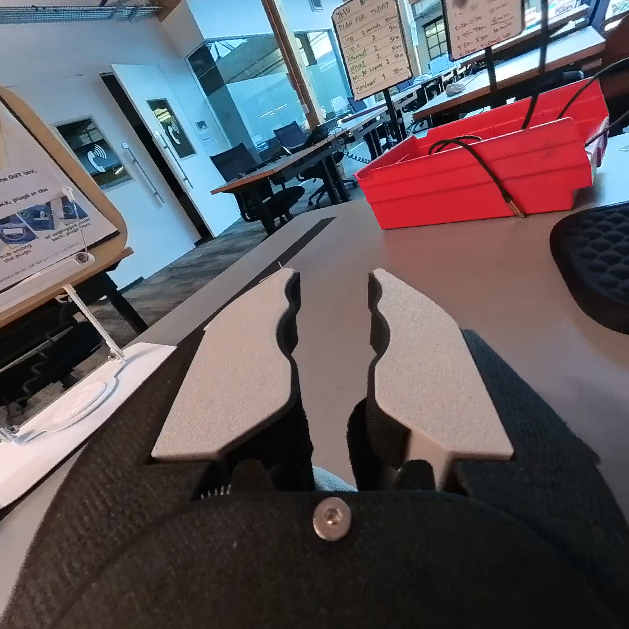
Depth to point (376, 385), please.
~7.7 cm.
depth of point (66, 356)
~160.0 cm.
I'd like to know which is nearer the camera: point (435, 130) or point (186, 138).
Point (435, 130).
